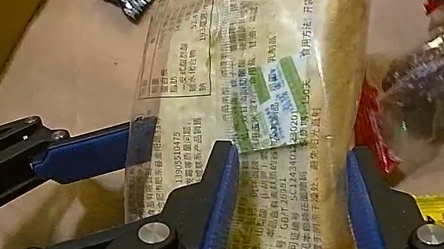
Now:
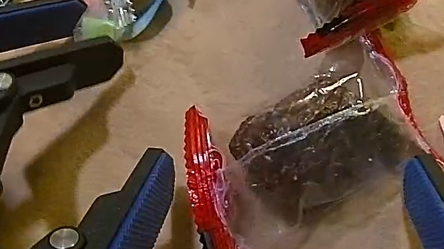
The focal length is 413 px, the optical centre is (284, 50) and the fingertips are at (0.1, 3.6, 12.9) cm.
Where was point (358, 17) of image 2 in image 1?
out of view
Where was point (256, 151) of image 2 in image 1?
[402, 80]
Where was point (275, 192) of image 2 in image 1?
[416, 111]
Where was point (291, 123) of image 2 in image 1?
[425, 60]
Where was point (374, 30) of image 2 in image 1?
out of view
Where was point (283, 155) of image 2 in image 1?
[421, 83]
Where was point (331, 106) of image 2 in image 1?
out of view
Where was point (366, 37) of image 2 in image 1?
out of view
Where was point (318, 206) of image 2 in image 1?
out of view
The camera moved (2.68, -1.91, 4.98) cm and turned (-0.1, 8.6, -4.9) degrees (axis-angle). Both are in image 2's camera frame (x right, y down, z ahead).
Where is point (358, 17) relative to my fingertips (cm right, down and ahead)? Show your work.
Match in image 1: out of view, so can't triangulate
Estimated depth ≈ 13.1 cm
Right of the camera = (x - centre x) × depth / focal length = (358 - 284) × 13.1 / 413 = 2.3 cm
Down from the camera = (y - centre y) × depth / focal length = (17 - 50) × 13.1 / 413 = -1.0 cm
From the fingertips = (right, down, depth) - fingertips = (2.3, -1.0, 13.1) - (0.1, 3.6, 12.9) = (2.2, -4.6, 0.2) cm
Between the fingers? no
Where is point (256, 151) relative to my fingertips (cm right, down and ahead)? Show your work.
Match in image 1: (402, 80)
Lens distortion: small
Without the rotation = (402, 80) rotated by (0.1, -8.6, 4.9) degrees = (334, 85)
Shift in x = 334 - 256 = 78 px
Pixels from centre = 334 - 284 = 50 px
Depth = (focal length × move right - pixels from centre × move ahead) / shift = (413 × 2.68 - 50 × 4.98) / 78 = (1106.84 - 249) / 78 = 857.84 / 78 = 11.0 cm
Right of the camera = (x - centre x) × depth / focal length = (256 - 284) × 11.0 / 413 = -0.7 cm
Down from the camera = (y - centre y) × depth / focal length = (151 - 50) × 11.0 / 413 = 2.7 cm
From the fingertips = (right, down, depth) - fingertips = (-0.7, 2.7, 11.0) - (0.1, 3.6, 12.9) = (-0.8, -0.9, -1.9) cm
Between the fingers? maybe
